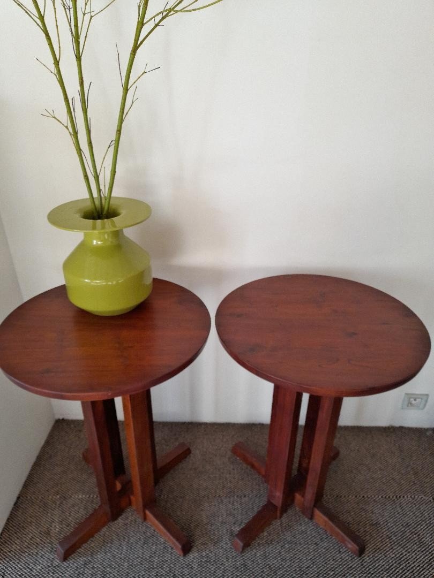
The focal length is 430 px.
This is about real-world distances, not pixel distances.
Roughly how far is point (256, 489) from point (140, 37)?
5.33 feet

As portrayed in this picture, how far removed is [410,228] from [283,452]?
899mm

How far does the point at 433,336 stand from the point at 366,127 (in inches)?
34.6

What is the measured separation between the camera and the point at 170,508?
1.59m

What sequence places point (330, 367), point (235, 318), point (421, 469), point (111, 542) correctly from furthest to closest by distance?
1. point (421, 469)
2. point (111, 542)
3. point (235, 318)
4. point (330, 367)

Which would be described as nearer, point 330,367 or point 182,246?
point 330,367

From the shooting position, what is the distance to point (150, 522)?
4.98 feet

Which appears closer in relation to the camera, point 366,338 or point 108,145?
point 366,338

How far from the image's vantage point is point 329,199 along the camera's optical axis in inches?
58.3

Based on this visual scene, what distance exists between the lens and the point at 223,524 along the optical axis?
5.05ft

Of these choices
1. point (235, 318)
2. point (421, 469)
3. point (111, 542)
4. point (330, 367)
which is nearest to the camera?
point (330, 367)

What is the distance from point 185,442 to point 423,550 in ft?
3.14

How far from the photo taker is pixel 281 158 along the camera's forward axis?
1421 millimetres

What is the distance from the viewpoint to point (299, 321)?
1244 millimetres

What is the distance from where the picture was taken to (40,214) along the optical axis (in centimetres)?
152

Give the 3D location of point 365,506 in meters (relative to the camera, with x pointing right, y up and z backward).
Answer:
(0.56, -0.82, -1.61)

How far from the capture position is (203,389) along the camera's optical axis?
6.11 ft

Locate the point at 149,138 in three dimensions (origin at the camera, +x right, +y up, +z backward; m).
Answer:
(-0.22, 0.49, -1.40)

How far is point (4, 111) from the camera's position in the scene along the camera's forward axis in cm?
136

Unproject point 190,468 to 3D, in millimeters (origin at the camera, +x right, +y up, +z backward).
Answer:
(-109, -737, -1756)

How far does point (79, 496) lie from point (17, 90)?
1.44 meters

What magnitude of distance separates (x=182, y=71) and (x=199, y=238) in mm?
543
